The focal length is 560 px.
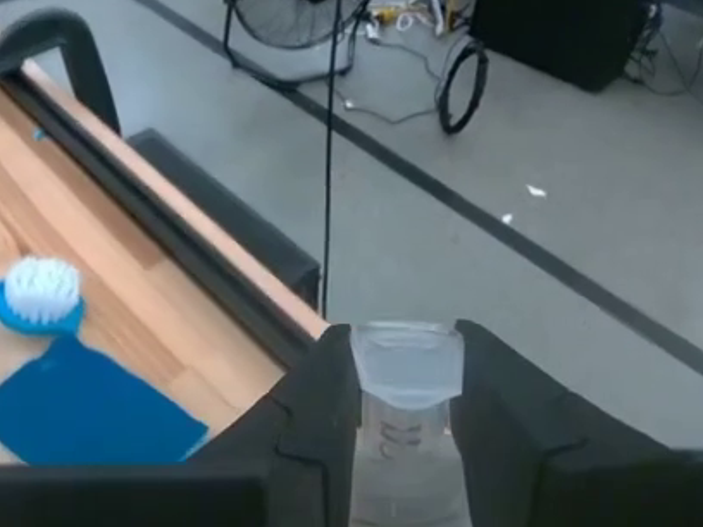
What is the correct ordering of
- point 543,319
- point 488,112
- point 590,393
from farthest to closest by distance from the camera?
point 488,112 → point 543,319 → point 590,393

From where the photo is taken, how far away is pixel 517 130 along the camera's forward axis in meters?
1.931

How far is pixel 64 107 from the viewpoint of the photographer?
443 mm

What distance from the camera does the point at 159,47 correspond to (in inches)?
83.84

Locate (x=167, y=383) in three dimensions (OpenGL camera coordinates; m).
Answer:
(-0.101, -0.066, -0.309)

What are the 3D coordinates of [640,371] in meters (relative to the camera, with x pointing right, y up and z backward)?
(0.684, -0.255, -1.329)

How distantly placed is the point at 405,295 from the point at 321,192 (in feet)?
1.421

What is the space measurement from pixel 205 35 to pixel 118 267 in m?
2.120

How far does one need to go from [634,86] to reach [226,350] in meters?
2.305

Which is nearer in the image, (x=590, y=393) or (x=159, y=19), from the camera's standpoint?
(x=590, y=393)

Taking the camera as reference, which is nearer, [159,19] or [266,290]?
[266,290]

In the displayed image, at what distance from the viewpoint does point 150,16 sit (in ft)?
7.511

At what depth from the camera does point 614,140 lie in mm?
1927

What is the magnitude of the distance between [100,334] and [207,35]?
2155 mm

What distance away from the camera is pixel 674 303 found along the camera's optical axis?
4.821 ft

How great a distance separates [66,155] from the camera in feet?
1.395

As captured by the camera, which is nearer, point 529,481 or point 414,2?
point 529,481

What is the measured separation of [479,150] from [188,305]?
163.3 centimetres

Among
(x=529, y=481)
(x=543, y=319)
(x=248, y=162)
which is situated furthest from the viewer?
(x=248, y=162)

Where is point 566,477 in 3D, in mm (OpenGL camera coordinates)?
(22, -22, -58)

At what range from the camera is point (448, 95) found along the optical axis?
1.930m

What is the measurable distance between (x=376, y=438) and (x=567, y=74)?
2.327m

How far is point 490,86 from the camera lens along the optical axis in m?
2.093
